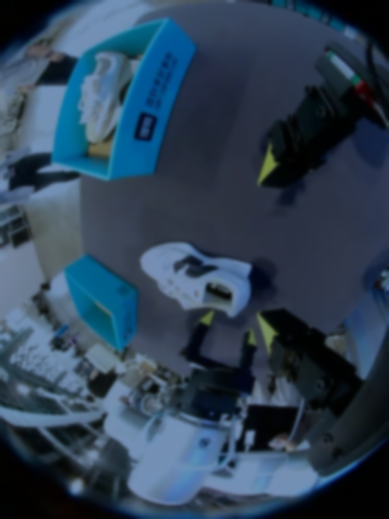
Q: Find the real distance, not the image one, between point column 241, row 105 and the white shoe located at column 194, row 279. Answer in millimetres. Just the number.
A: 368
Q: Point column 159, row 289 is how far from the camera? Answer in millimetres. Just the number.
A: 532
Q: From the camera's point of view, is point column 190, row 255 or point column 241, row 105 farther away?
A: point column 190, row 255
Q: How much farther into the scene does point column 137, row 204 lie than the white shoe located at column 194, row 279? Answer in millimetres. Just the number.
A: 85
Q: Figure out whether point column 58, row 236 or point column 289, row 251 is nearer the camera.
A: point column 289, row 251
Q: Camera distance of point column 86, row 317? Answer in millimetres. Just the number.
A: 716
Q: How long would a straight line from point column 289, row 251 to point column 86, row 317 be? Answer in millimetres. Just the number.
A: 963
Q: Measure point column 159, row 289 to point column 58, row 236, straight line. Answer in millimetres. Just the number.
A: 3156
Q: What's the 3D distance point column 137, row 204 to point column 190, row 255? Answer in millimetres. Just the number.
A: 200
